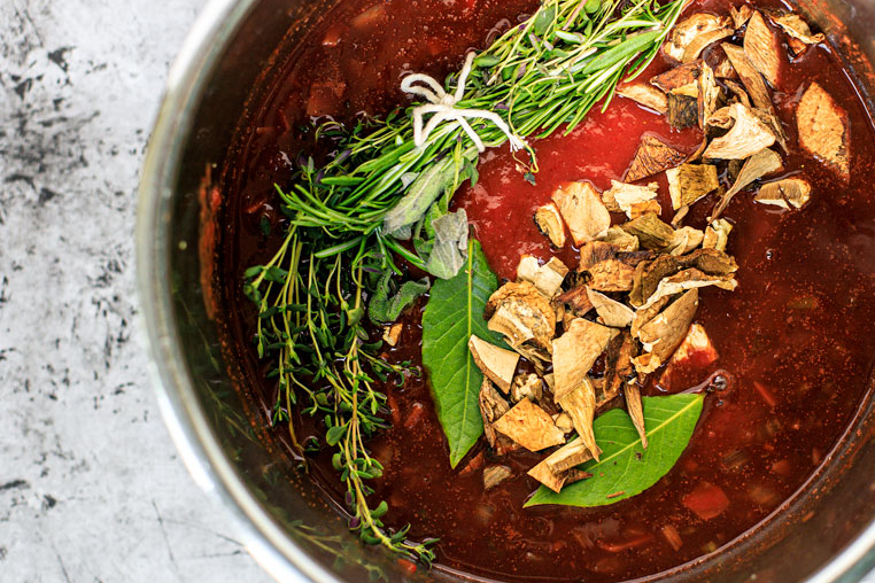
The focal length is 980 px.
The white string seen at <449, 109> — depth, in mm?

The white string seen at <449, 109> sits about 295 millimetres away.

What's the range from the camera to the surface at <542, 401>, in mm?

Its depth is about 310 millimetres.

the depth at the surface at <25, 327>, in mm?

Close to 334 millimetres.

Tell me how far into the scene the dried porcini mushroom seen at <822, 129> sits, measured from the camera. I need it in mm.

Maybe 323 millimetres.

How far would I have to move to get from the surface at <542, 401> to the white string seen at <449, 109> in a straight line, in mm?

I'd say 96 millimetres.

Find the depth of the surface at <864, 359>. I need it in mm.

Maybe 334 millimetres.

